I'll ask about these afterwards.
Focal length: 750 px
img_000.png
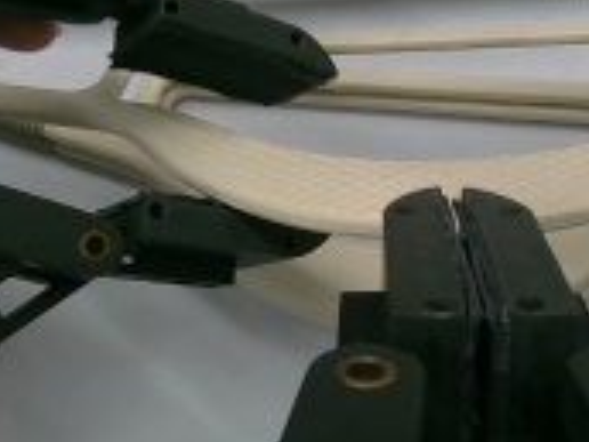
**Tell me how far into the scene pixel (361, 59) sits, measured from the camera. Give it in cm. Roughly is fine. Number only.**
22

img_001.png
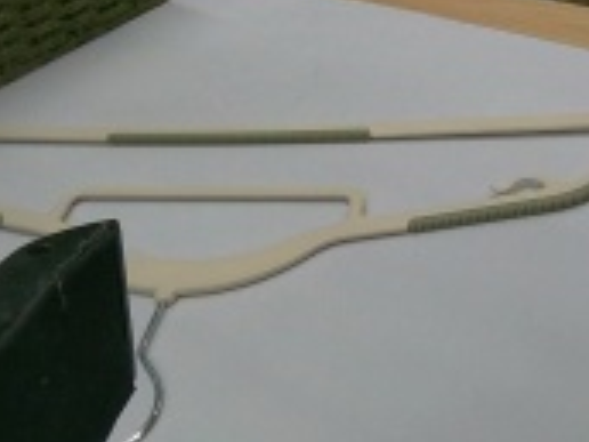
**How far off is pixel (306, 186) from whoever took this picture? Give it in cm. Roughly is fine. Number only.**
37

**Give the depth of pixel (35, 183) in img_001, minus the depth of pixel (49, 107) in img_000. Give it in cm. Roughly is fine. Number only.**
25

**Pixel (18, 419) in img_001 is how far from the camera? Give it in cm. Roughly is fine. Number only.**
7

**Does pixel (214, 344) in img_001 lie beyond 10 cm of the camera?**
yes

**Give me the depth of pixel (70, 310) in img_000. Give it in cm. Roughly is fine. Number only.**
20

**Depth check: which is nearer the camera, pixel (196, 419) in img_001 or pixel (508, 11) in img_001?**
pixel (196, 419) in img_001

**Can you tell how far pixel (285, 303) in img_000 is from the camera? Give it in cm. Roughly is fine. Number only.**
18

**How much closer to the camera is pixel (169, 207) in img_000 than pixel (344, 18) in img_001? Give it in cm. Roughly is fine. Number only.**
37

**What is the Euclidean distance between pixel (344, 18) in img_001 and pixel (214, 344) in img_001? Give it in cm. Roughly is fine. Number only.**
29

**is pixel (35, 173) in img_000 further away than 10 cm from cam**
yes

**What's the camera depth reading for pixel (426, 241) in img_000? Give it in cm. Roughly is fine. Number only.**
9

